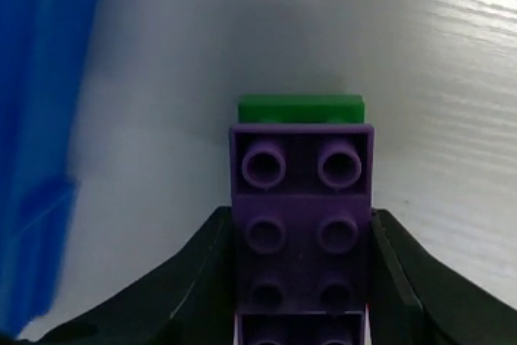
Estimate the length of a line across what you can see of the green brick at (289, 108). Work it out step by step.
Physical span ≈ 3.0 cm
Endpoints: (238, 108), (363, 108)
Apparent span = 363 - 238 = 125 px
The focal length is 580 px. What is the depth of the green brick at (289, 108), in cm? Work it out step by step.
Depth = focal length * physical span / apparent span = 580 * 3.0 / 125 = 13.9 cm
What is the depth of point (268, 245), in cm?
12.9
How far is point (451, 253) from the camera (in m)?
0.177
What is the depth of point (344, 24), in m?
0.156
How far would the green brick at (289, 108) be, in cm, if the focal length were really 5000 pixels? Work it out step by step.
Depth = focal length * physical span / apparent span = 5000 * 3.0 / 125 = 120.0 cm
